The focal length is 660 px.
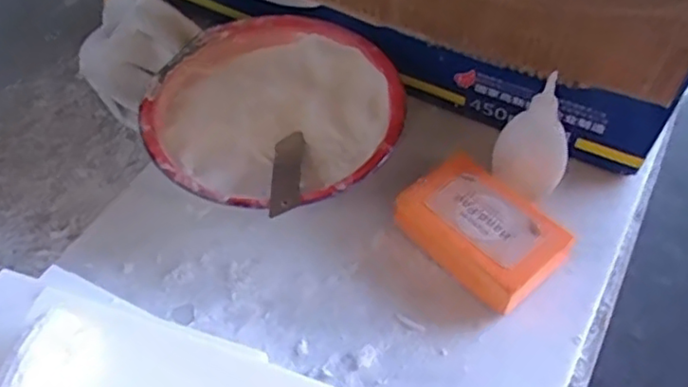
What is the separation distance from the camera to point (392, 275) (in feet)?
1.355

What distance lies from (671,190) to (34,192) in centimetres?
130.4

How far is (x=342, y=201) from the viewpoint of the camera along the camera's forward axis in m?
0.445

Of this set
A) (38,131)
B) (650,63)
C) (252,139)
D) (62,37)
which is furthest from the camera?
(62,37)

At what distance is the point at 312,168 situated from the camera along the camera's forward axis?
0.422m

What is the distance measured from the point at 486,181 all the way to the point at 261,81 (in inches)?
6.68

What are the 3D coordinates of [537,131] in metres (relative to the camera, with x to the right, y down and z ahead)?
(0.120, -0.038, 0.409)

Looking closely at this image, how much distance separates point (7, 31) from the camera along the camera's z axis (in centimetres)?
56.6

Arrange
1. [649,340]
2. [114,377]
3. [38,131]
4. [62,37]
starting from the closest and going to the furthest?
1. [114,377]
2. [38,131]
3. [62,37]
4. [649,340]

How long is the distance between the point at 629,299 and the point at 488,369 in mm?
1032

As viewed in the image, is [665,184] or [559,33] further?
[665,184]

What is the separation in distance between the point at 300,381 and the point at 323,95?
21.4 cm

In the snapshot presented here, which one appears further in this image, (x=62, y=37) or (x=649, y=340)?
(x=649, y=340)

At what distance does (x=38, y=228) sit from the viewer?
1.458 ft

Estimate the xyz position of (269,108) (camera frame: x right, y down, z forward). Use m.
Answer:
(-0.051, -0.058, 0.450)

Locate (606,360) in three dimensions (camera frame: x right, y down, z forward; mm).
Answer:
(487, 310, 1224)

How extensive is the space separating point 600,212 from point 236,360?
26.9cm

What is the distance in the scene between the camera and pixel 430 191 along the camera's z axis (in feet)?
1.349

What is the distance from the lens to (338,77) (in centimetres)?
46.2

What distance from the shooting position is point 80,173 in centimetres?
47.1

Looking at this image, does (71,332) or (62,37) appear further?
(62,37)

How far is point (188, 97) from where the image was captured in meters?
0.444

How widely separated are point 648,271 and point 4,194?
1199 mm
